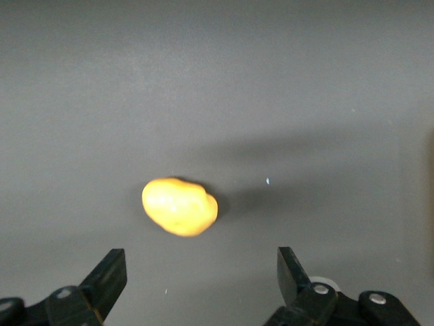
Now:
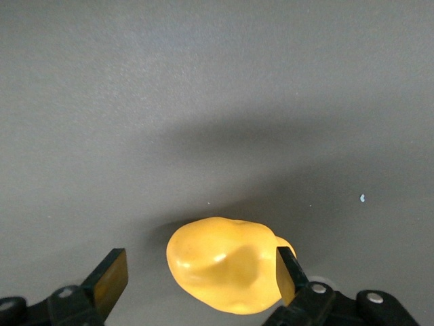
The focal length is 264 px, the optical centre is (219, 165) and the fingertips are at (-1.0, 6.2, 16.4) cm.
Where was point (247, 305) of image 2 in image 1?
[184, 228]
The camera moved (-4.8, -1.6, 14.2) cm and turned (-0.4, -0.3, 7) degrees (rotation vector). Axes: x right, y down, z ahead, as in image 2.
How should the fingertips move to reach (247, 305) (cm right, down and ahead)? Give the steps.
Match in image 1: (184, 228)
Lens distortion: small
Corrected for the turn = (184, 228) rotated by (0.4, 0.3, -7) degrees = (193, 230)
Disparity in y = 230 − 305 = -75 px
Pixels from centre = 230 − 165 = 65 px
Depth = (focal length × move down − pixels from centre × move ahead) / disparity = (264 × (-1.6) − 65 × 14.2) / (-75) = (-422.4 − 923) / (-75) = -1345.4 / (-75) = 17.9 cm
Right of the camera = (x − centre x) × depth / focal length = (247 − 219) × 17.9 / 264 = 1.9 cm
Down from the camera = (y − centre y) × depth / focal length = (305 − 165) × 17.9 / 264 = 9.5 cm
From the fingertips = (right, down, depth) − fingertips = (1.9, 9.5, 17.9) − (-1.0, 6.2, 16.4) = (2.9, 3.3, 1.5) cm
If I closed now, would that point be between the fingertips? no
